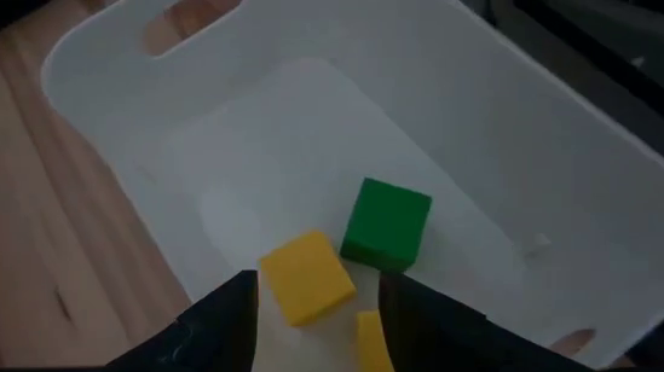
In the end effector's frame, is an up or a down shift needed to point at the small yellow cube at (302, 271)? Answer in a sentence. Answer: In the end effector's frame, the vertical direction toward the small yellow cube at (302, 271) is down.
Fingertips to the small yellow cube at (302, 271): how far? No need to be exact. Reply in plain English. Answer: Straight-line range from the fingertips to the small yellow cube at (302, 271): 5cm.
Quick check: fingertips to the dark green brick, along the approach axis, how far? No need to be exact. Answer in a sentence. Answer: Along the gripper's pointing direction, the dark green brick lies ahead of the fingertips by 5cm.
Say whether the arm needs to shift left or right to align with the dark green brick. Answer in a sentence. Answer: Horizontally, the dark green brick is offset from the gripper to the right.
